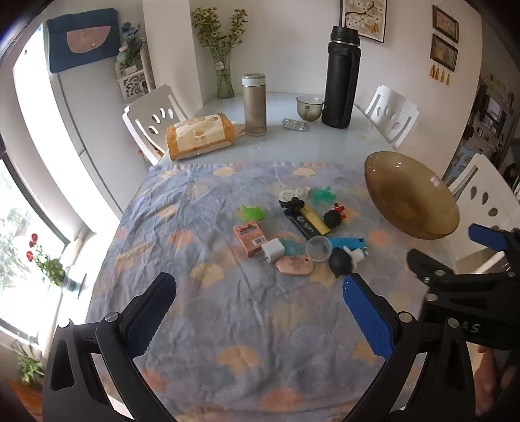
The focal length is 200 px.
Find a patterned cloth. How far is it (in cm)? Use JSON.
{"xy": [227, 308], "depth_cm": 27.0}
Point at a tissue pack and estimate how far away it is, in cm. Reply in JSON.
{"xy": [199, 136], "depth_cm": 49.8}
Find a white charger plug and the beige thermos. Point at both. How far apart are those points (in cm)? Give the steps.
White charger plug: at (272, 252), depth ~ 30.4 cm
Beige thermos: at (254, 104), depth ~ 51.6 cm
Offset in the image plane ~ 38.4 cm
Depth offset = 51.6 - 30.4 = 21.2 cm
Distance = sqrt(offset in the image plane**2 + depth offset**2) = sqrt(38.4**2 + 21.2**2) = 43.9 cm
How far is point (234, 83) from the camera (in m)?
0.906
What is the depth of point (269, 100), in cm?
85.6
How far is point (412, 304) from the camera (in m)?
0.243
